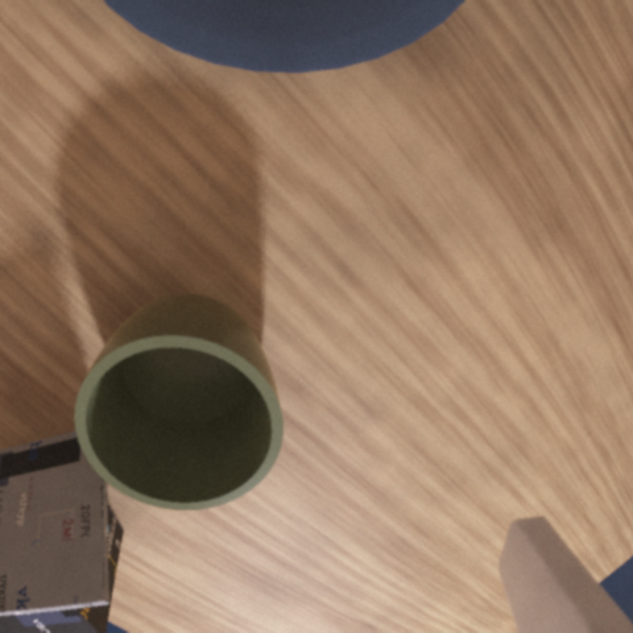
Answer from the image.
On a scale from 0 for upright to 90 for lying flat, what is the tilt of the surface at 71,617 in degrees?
90
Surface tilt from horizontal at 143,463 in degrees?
87
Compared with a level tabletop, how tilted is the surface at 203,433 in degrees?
81
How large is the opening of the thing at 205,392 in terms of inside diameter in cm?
8.1
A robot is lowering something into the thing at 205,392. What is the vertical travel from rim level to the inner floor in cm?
6.1
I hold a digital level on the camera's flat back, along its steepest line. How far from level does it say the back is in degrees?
24
